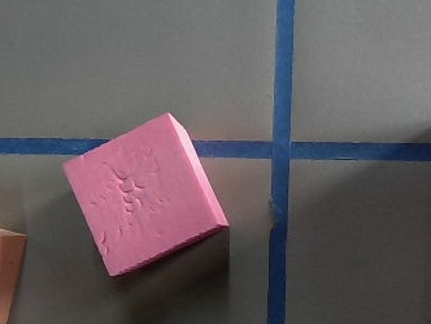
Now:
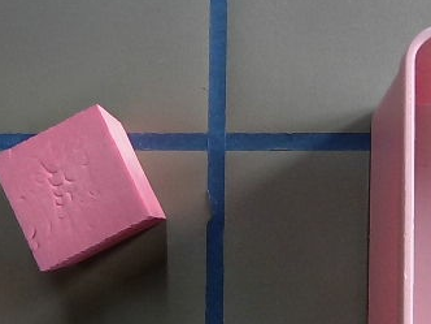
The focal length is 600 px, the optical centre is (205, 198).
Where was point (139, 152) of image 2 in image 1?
[203, 160]
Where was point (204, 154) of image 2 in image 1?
[268, 162]
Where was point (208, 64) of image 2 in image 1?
[274, 72]
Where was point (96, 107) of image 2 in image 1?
[167, 115]
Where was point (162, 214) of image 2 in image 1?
[226, 221]
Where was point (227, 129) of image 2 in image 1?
[292, 138]
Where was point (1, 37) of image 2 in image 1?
[70, 44]
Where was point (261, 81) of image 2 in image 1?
[327, 90]
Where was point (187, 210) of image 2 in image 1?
[250, 218]
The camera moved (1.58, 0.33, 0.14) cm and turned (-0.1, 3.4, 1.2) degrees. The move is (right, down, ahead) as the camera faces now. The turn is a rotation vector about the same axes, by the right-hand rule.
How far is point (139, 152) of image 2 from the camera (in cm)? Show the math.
Match in image 1: (203, 160)
Lens distortion: small
Corrected for the turn = (203, 160) rotated by (0.1, -3.4, -1.2) degrees = (167, 159)
Shift in x = 167 - 139 = 28 px
Pixels from centre = 167 - 205 = -38 px
Depth = (focal length * move right - pixels from centre * move ahead) / shift = (600 * 1.58 - (-38) * 0.14) / 28 = (948 - (-5.32)) / 28 = 953.32 / 28 = 34.0 cm
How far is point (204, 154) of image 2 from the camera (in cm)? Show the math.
Match in image 1: (268, 162)
Lens distortion: small
Corrected for the turn = (268, 162) rotated by (0.1, -3.4, -1.2) degrees = (231, 160)
Shift in x = 231 - 204 = 27 px
Pixels from centre = 231 - 205 = 26 px
Depth = (focal length * move right - pixels from centre * move ahead) / shift = (600 * 1.58 - 26 * 0.14) / 27 = (948 - 3.64) / 27 = 944.36 / 27 = 35.0 cm
